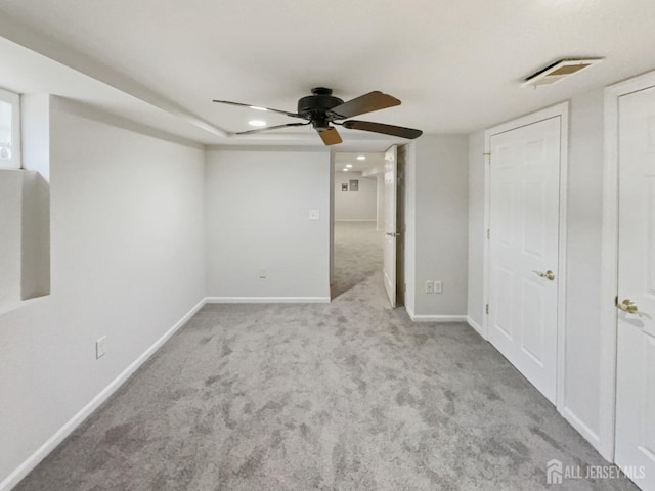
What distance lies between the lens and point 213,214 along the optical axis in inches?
176

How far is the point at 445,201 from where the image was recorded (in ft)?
12.3

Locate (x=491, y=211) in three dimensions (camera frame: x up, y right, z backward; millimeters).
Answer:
(321, 1538, -3219)

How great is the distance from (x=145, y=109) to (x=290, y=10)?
1566 millimetres

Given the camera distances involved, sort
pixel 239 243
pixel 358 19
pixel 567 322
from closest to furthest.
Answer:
pixel 358 19
pixel 567 322
pixel 239 243

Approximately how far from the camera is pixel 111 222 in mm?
2494

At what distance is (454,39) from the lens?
4.80 feet

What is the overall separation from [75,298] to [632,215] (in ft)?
10.4

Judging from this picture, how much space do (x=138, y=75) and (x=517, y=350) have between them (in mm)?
3326

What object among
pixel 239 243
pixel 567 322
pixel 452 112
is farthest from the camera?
pixel 239 243

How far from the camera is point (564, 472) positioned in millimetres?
1773

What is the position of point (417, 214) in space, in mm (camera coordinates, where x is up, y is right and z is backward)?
(343, 983, -3773)

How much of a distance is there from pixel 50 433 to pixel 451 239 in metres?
3.65

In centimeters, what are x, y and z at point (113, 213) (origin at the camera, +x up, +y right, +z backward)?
(24, -157, -251)

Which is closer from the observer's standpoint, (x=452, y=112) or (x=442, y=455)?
(x=442, y=455)

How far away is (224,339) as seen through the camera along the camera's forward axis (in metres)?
3.42

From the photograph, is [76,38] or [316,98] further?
[316,98]

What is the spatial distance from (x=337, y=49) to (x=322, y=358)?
7.83 ft

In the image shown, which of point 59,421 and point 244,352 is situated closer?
point 59,421

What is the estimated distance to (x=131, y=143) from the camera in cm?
271

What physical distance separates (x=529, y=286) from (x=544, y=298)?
7.9 inches

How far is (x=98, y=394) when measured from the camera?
2340mm

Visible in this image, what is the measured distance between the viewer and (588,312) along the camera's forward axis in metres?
2.05
